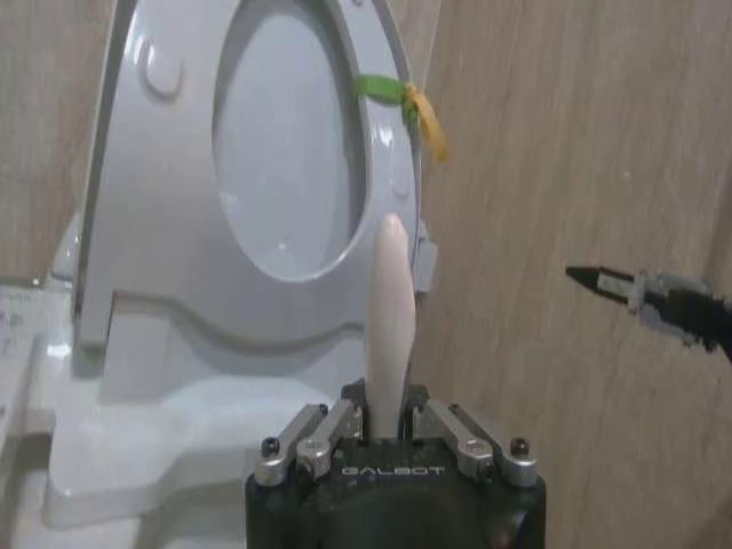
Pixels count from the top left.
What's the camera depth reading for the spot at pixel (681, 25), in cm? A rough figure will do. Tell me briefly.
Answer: Somewhere near 56 centimeters.
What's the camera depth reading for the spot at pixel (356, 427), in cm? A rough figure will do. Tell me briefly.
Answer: Somewhere near 15 centimeters.
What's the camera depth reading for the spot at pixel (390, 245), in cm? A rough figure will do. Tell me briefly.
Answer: Somewhere near 16 centimeters.
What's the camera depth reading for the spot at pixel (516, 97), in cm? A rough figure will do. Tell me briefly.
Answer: Somewhere near 75 centimeters.
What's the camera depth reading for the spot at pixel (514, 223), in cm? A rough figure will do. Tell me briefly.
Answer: Somewhere near 74 centimeters.
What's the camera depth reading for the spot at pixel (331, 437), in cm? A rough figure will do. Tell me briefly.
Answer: Somewhere near 13 centimeters.
